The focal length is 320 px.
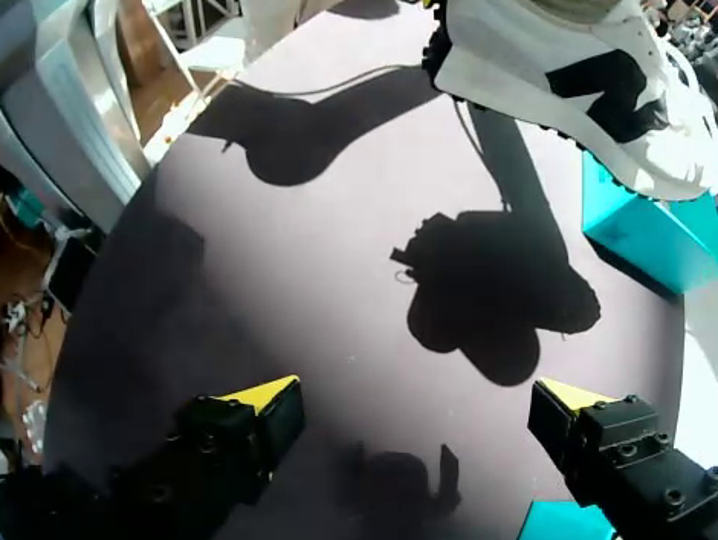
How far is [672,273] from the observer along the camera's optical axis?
37.0cm

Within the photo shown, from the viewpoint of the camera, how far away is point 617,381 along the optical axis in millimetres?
341

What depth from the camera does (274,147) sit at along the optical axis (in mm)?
417

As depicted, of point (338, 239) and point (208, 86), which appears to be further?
point (208, 86)

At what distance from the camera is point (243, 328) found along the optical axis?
0.333 metres

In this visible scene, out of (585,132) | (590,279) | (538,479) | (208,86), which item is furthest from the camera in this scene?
(208,86)

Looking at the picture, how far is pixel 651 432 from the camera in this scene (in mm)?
51

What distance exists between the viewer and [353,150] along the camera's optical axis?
0.428 m

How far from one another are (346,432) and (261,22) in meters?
1.057

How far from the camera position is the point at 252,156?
1.342 ft

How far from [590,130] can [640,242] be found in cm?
34.9

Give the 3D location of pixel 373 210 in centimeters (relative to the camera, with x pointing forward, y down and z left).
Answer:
(39.8, -7.4, -1.7)

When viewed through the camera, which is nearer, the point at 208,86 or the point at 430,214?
the point at 430,214

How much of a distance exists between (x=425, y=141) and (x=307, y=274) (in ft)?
0.868

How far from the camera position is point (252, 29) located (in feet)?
2.504

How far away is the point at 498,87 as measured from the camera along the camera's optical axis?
17.4cm

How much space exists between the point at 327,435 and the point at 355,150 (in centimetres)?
35.8

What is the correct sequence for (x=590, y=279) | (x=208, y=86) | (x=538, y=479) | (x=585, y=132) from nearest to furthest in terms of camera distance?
(x=585, y=132), (x=538, y=479), (x=590, y=279), (x=208, y=86)

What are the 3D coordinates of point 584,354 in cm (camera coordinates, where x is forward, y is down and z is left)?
(35.5, 12.0, -30.5)

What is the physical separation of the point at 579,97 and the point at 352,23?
2.011 feet

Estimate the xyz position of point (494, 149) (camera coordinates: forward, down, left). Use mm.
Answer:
(462, -198, -213)

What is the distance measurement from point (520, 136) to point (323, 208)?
0.373 meters

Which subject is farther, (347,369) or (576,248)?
(576,248)
